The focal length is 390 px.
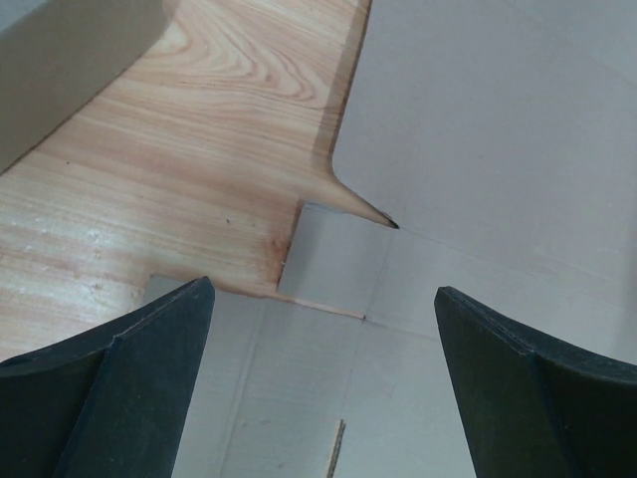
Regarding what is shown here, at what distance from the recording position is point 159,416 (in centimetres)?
10.5

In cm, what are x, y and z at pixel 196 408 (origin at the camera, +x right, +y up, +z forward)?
(-6.7, -8.7, 20.2)

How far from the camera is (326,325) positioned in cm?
22.7

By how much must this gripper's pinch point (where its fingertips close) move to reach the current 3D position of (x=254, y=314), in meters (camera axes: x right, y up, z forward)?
(-0.038, -0.021, 0.064)

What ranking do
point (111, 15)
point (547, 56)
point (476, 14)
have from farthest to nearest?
point (547, 56) → point (476, 14) → point (111, 15)

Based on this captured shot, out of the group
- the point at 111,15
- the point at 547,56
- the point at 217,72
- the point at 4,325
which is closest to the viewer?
the point at 111,15

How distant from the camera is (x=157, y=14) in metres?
0.18

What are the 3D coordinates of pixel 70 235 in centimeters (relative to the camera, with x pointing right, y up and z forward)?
(-12.1, 0.3, 18.3)

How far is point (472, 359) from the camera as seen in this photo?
11.2cm

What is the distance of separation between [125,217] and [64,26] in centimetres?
8.5

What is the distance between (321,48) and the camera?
0.747 feet

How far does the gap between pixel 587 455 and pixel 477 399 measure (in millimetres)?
45

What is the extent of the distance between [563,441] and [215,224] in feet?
0.58

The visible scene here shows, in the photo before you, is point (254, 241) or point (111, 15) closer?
point (111, 15)

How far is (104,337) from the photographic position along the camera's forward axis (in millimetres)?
90

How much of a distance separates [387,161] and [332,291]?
8.7 cm

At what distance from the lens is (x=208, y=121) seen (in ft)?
0.67

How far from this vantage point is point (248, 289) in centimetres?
21.3

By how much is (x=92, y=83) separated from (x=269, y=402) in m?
0.18

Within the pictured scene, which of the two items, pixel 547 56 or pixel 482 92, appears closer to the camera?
pixel 482 92

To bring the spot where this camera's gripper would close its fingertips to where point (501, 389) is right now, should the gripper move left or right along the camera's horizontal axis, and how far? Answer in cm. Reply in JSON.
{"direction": "right", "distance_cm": 4.4}

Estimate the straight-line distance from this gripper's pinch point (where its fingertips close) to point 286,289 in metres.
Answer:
0.07

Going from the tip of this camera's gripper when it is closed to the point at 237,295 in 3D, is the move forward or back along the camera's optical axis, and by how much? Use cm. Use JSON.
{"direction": "forward", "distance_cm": 6.0}

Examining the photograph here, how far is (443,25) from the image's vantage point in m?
0.26

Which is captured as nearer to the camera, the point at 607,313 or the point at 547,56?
the point at 547,56

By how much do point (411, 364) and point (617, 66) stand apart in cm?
29.9

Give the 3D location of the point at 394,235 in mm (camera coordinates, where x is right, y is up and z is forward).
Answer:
(44, 4, 243)
